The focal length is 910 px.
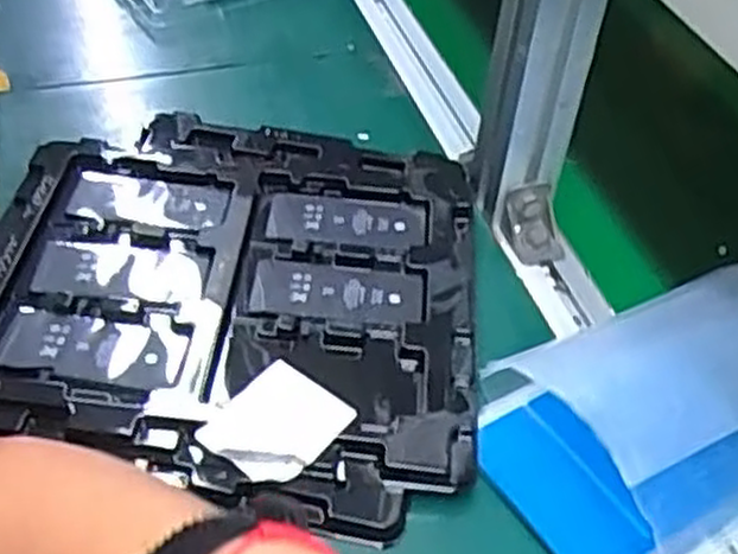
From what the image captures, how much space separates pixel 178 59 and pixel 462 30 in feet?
3.06

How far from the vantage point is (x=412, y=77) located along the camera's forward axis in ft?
2.87

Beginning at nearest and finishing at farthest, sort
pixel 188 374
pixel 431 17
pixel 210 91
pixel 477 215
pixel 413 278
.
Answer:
pixel 188 374 < pixel 413 278 < pixel 477 215 < pixel 210 91 < pixel 431 17

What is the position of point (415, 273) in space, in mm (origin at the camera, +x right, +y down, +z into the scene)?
(26, -2, 510)

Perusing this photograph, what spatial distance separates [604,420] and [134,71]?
42.9 centimetres

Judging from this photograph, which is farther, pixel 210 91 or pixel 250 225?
pixel 210 91

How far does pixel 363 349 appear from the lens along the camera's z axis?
0.48 metres

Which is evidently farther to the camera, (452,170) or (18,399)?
(452,170)

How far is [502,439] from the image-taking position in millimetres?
467

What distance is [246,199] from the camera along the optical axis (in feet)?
1.78

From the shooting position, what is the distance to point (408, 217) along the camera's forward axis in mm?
545

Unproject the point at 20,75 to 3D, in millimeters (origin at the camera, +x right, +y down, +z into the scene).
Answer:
(-253, -146, 645)

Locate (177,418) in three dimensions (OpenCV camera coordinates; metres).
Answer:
(-0.091, 0.067, 0.433)

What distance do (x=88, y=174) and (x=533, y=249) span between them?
27.5cm

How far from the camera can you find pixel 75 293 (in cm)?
48.1

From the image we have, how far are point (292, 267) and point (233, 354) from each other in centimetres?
6.6

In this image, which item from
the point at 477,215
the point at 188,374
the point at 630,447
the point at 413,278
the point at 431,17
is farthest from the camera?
the point at 431,17

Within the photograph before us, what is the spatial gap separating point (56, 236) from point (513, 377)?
26.5cm

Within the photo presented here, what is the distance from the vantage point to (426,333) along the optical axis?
477 mm

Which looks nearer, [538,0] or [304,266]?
[538,0]

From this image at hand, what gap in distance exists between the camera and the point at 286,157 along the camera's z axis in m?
0.59

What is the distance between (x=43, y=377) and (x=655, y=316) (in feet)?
1.02

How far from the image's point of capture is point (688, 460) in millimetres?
401
